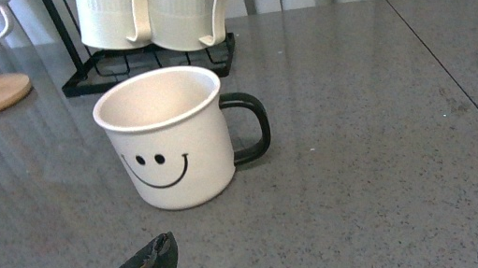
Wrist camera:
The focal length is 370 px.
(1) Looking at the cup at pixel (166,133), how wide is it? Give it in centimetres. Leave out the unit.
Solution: 10.5
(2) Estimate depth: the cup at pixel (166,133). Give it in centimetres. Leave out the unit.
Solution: 25.0
